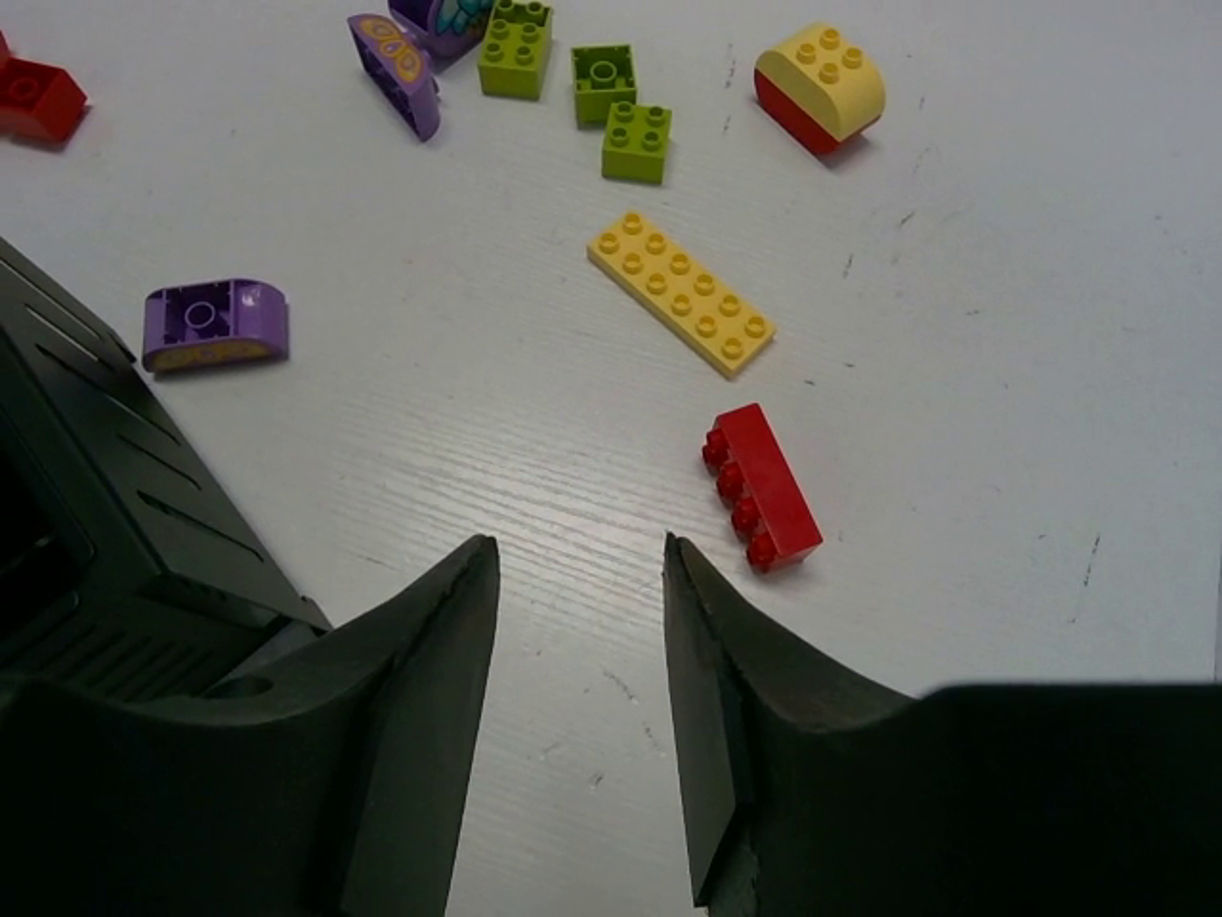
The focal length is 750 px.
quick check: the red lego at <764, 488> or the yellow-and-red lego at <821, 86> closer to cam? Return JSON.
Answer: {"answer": "red lego"}
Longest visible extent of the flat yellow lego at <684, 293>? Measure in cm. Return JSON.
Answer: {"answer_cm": 9.7}
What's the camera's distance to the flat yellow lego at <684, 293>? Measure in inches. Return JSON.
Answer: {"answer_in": 13.8}
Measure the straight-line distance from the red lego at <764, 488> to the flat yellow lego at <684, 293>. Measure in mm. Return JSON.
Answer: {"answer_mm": 107}
